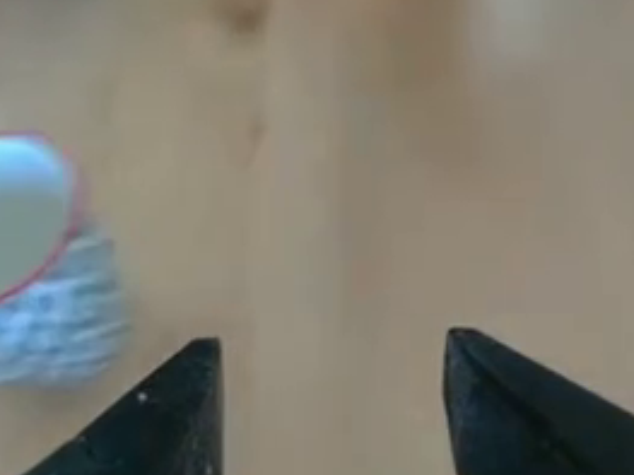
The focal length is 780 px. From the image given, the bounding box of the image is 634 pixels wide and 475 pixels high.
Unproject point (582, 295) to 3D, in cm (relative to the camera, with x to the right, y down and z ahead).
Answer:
(12.3, 2.7, 37.8)

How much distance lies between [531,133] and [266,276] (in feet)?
0.534

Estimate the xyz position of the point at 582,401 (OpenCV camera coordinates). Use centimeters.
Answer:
(2.7, 1.7, 8.3)

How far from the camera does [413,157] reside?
430mm

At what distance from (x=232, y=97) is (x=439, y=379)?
8.29 inches

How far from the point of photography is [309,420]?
35.6cm

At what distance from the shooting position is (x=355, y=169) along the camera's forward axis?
0.430m

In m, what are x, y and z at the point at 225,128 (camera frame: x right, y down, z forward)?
(-0.054, -0.063, 0.455)

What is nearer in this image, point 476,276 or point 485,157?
point 476,276

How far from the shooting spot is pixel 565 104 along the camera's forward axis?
44.0 centimetres

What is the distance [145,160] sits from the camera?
0.448m

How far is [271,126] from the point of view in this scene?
0.452 metres

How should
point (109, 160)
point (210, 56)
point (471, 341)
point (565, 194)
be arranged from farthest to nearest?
1. point (210, 56)
2. point (109, 160)
3. point (565, 194)
4. point (471, 341)

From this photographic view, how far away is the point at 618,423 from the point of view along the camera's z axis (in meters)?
0.077

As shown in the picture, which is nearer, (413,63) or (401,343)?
(401,343)

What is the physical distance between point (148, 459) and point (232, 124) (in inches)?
15.71

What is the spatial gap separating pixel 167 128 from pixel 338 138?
0.102m

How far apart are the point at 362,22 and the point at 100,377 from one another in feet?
0.875

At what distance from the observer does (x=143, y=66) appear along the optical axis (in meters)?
0.491

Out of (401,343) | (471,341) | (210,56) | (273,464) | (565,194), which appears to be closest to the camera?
(471,341)

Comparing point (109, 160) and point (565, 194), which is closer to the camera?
point (565, 194)

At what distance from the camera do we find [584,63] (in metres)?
0.455

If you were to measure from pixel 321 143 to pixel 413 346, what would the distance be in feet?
0.433
